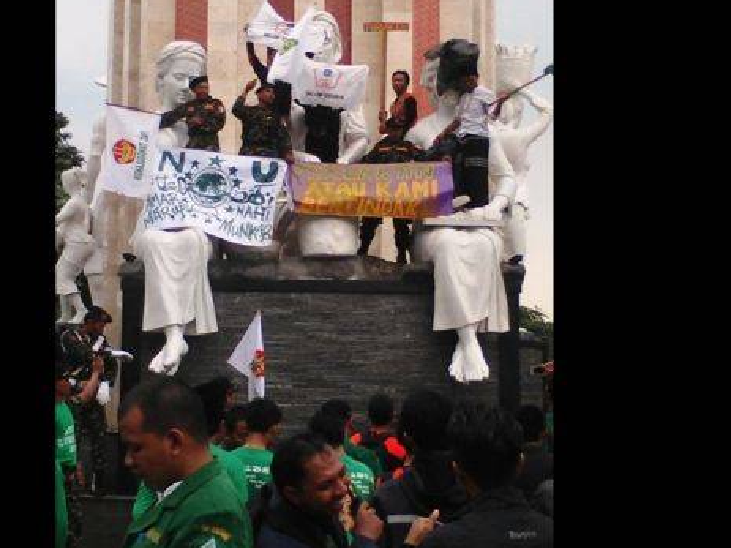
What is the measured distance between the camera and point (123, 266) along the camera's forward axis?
51.1ft

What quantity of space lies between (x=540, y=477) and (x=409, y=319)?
29.5ft

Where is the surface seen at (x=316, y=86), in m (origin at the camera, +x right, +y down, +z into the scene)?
(-0.53, -2.03, 15.92)

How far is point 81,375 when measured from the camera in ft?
33.9

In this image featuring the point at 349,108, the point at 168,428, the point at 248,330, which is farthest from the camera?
the point at 349,108

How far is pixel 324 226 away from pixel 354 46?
6.68 meters

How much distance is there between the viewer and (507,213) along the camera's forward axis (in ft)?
53.8

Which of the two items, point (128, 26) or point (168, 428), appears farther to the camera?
point (128, 26)

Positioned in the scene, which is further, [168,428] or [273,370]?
[273,370]

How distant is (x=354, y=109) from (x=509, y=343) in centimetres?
324

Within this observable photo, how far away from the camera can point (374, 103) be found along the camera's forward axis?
71.3ft

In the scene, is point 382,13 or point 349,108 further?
point 382,13

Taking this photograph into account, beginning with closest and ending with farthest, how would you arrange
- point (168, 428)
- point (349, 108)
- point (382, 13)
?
1. point (168, 428)
2. point (349, 108)
3. point (382, 13)

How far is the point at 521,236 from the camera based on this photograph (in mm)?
19622

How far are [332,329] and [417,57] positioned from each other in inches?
287

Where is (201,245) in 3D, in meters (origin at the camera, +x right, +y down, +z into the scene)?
(-1.68, -0.29, 15.06)

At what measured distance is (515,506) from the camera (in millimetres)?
4578

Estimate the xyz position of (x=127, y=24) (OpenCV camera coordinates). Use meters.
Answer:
(-3.53, -3.70, 21.75)

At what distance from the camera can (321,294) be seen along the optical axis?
50.3 feet

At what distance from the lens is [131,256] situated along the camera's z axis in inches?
613

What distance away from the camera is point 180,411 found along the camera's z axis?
4.44 metres

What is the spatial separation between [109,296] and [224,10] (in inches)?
177

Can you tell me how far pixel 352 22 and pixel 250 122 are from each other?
606 cm
